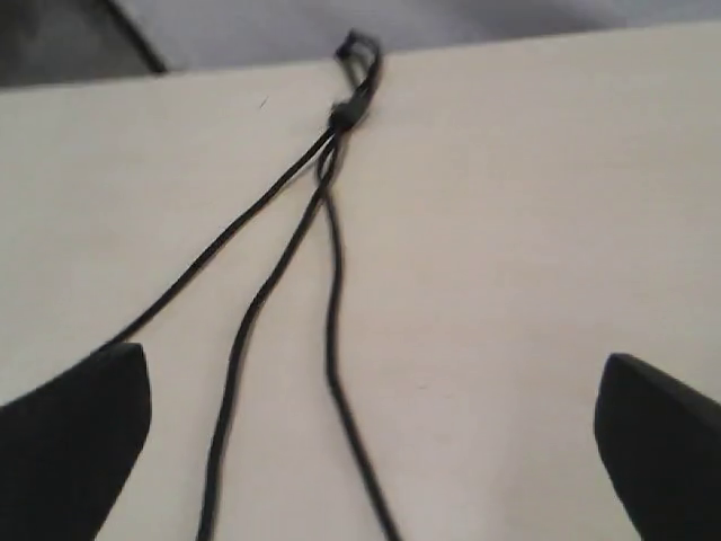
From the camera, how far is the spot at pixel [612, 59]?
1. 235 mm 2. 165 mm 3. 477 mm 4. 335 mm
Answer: 3
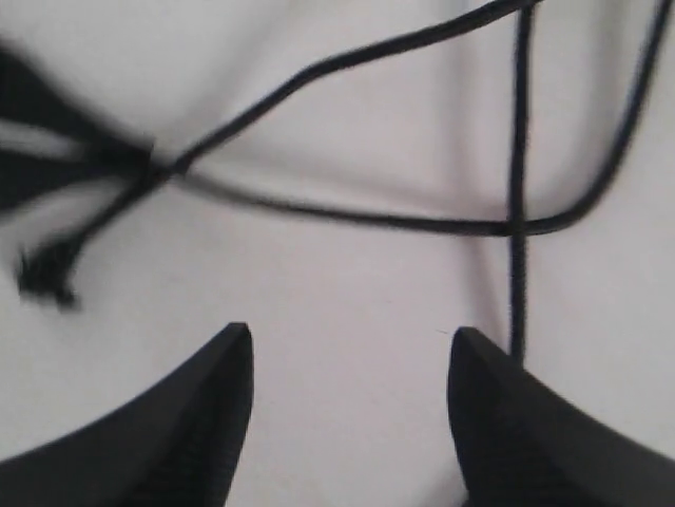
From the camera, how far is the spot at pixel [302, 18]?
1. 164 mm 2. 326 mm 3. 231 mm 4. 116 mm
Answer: 3
